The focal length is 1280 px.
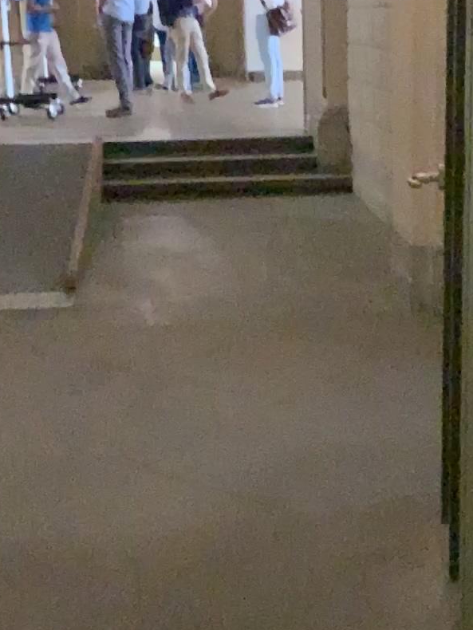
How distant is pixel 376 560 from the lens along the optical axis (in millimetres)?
3484

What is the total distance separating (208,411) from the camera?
479 centimetres

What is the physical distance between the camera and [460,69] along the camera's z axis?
10.4 ft

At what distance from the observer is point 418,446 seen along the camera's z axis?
4.39 metres

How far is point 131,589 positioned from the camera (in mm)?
3369

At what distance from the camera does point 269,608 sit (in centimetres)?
323

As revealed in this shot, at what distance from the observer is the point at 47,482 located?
163 inches
